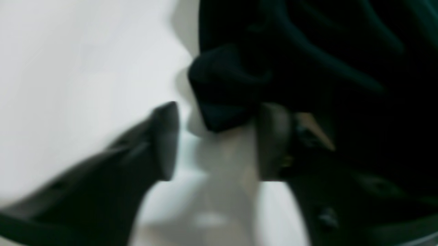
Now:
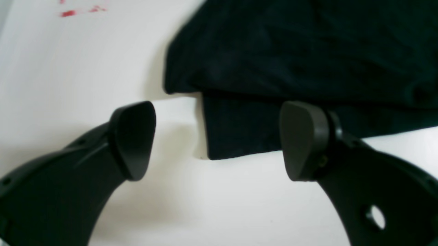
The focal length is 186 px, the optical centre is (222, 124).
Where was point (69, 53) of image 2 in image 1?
out of view
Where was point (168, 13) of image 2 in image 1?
out of view
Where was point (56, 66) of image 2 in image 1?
out of view
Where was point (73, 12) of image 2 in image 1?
out of view
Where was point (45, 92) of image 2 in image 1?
out of view
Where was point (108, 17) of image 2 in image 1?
out of view
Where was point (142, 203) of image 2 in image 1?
out of view
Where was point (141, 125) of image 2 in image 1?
on the gripper
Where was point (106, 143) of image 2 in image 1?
on the gripper
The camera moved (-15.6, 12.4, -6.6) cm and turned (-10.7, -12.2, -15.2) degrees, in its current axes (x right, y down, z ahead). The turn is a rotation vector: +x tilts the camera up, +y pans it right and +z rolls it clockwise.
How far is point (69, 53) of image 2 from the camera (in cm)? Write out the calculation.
Same point in image 1: out of view, so can't triangulate
Depth by eye ~ 24.1 cm
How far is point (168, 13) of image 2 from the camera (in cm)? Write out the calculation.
Same point in image 1: out of view, so can't triangulate
Depth by eye ~ 22.0 cm
